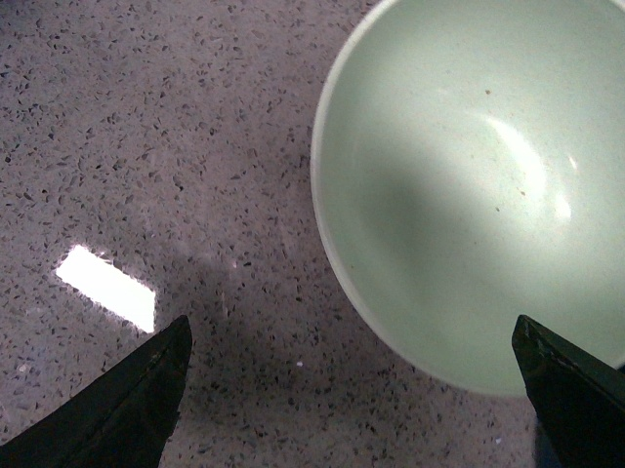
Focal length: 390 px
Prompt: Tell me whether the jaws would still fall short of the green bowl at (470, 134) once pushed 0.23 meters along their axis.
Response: Nope

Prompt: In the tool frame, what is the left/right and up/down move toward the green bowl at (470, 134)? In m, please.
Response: Move 0.060 meters to the right and 0.025 meters up.

